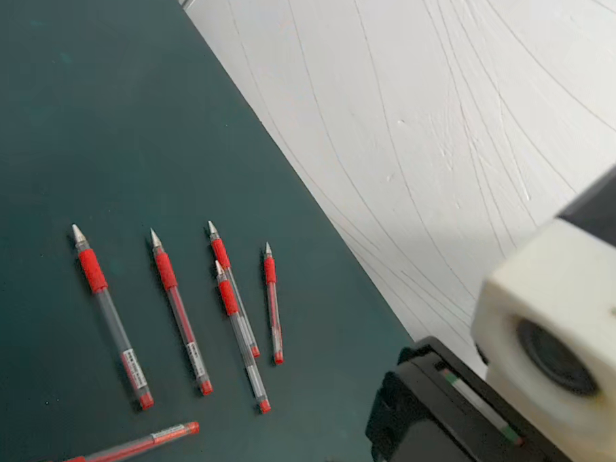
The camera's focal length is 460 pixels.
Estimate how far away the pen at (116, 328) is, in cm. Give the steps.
Real size ≈ 13.3 cm
Opposite edges: (73, 225), (149, 407)
Size in pixels = √((149 − 73)² + (407 − 225)²) = 197 px
Distance from the camera = focal length × real size / size in pixels = 460 × 13.3 / 197 = 31.1 cm
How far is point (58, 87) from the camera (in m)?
0.41
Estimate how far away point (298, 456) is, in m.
0.38
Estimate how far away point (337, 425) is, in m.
0.43
